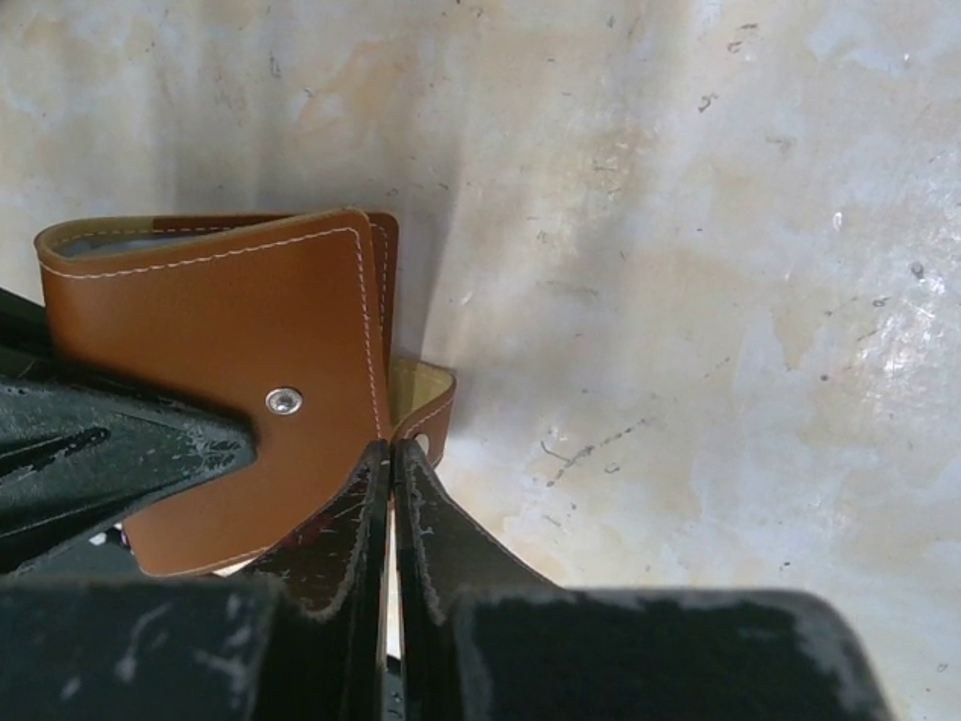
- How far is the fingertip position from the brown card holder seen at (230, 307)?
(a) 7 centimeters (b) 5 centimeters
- b
